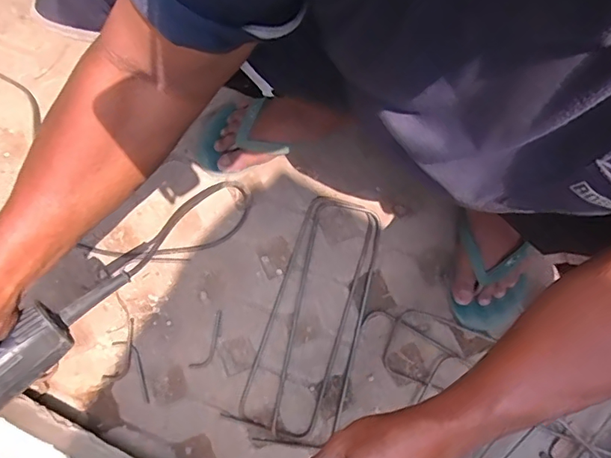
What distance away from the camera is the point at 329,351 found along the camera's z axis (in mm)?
712

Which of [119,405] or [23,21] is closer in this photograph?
[119,405]

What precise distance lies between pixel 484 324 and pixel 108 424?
1.811 feet

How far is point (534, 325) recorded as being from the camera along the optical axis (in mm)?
388

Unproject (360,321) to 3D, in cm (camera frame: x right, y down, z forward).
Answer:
(7.9, 13.6, 71.8)

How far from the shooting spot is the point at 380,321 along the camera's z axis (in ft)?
2.354

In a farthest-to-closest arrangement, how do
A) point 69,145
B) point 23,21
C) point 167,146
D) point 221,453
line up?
point 23,21, point 221,453, point 167,146, point 69,145

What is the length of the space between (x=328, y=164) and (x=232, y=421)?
40.2cm

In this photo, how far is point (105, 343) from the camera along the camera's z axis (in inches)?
27.54

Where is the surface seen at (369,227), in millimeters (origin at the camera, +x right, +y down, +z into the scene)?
(95, -2, 736)

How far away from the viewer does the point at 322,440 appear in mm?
684

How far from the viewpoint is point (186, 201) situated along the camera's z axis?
29.05 inches

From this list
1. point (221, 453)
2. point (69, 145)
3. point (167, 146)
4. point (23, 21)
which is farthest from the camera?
point (23, 21)

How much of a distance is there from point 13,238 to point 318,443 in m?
0.495

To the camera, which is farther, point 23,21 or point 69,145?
point 23,21

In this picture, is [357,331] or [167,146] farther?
[357,331]

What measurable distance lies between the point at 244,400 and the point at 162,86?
0.486 metres

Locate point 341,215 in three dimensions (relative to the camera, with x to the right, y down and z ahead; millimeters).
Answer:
(54, -21, 739)

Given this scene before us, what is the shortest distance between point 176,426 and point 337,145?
1.569 ft

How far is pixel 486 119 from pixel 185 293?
52.6 centimetres

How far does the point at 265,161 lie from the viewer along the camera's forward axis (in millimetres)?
725

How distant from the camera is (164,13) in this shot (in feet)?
0.888

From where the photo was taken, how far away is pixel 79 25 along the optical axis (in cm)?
38.2
